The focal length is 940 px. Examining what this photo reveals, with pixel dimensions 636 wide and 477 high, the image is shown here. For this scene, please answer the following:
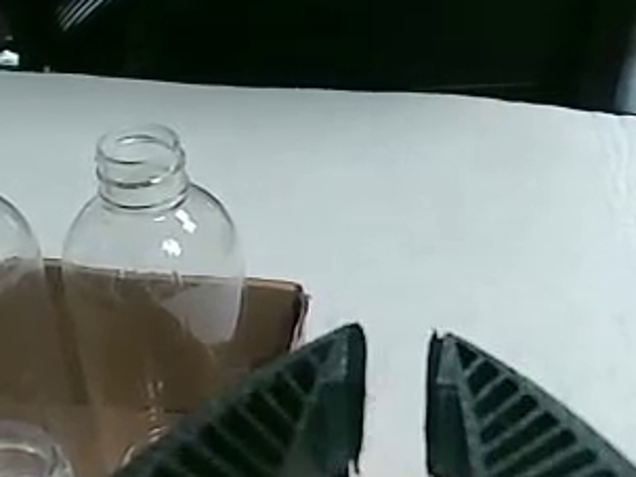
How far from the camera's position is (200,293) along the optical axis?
223 mm

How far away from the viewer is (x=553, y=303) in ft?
1.141

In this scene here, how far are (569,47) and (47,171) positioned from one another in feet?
1.228

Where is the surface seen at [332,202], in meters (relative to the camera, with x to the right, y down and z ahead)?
(0.006, -0.015, 0.404)

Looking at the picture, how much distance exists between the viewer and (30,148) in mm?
440

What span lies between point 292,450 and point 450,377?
0.094 ft

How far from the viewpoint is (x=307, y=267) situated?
0.368m

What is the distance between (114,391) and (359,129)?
9.27 inches

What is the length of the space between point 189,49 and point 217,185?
0.325 metres

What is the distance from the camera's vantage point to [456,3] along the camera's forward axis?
625 mm

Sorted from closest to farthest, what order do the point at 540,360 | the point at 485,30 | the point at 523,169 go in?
the point at 540,360
the point at 523,169
the point at 485,30

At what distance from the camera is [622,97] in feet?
2.263

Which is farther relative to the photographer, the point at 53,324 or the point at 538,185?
the point at 538,185

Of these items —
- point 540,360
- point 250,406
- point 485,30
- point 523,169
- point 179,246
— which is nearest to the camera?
point 250,406

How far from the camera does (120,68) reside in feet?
2.436

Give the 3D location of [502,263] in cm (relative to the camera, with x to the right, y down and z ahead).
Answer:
(7.3, 1.0, 36.8)

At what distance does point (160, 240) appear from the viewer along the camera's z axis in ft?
0.709

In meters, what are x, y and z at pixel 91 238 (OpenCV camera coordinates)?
(-0.051, 0.000, 0.222)

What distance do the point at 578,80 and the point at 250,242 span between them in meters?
0.366

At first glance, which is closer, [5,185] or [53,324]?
[53,324]

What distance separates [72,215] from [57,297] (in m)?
0.148

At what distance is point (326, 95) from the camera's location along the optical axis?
48.3cm

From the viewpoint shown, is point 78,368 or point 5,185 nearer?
point 78,368
